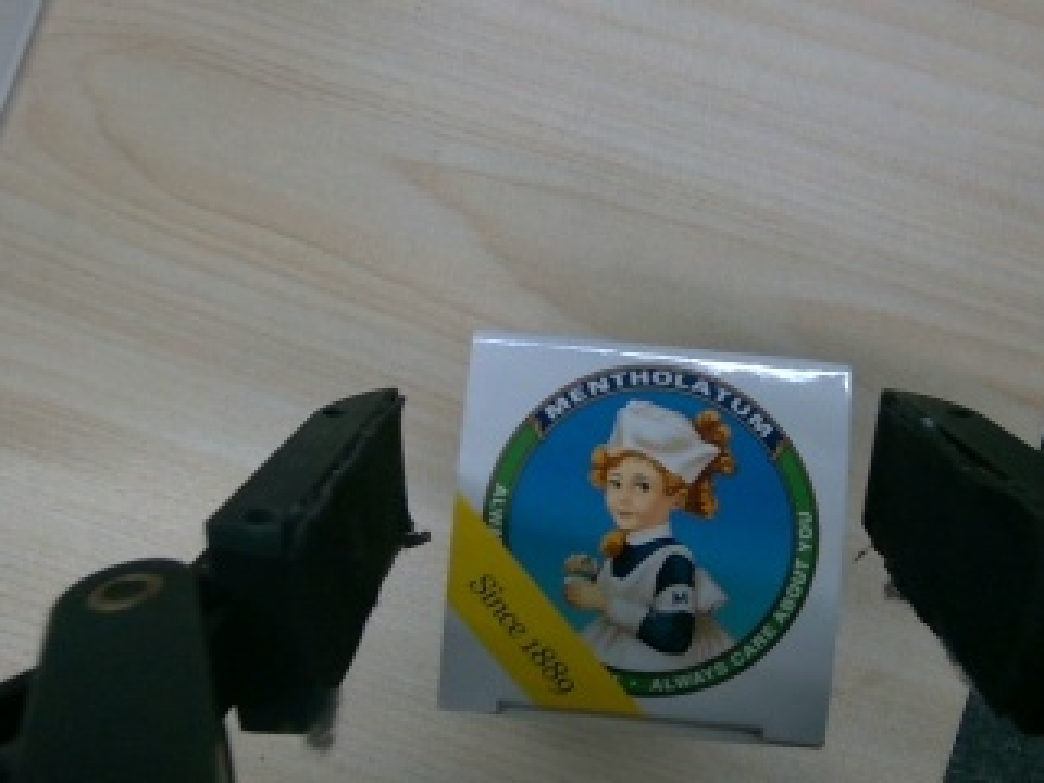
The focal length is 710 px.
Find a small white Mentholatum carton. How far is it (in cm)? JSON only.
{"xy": [650, 520], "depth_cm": 8.2}
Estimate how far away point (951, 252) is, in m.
0.149
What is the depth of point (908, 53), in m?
0.150
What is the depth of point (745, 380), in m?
0.084
